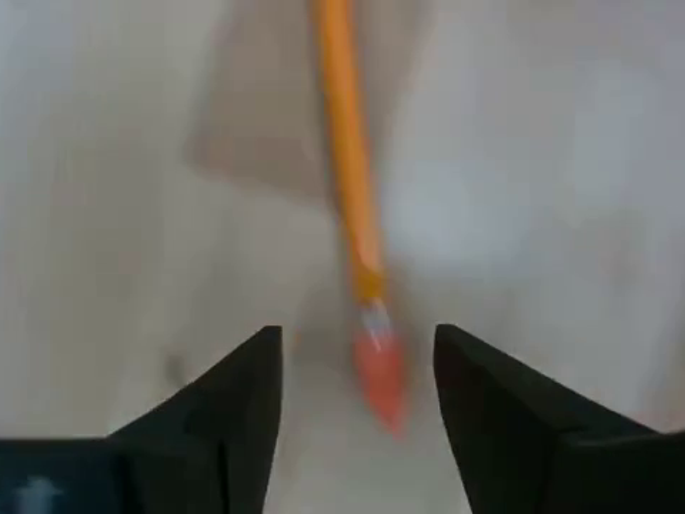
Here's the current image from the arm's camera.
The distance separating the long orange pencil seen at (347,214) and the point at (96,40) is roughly 6.6 cm.
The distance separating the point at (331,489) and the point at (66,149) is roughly 10.0 cm.
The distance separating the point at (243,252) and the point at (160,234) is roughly 1.9 cm.
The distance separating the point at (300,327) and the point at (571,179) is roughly 7.2 cm.
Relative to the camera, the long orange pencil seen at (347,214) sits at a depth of 10.5 cm.
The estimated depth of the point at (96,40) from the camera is 9.5 cm.
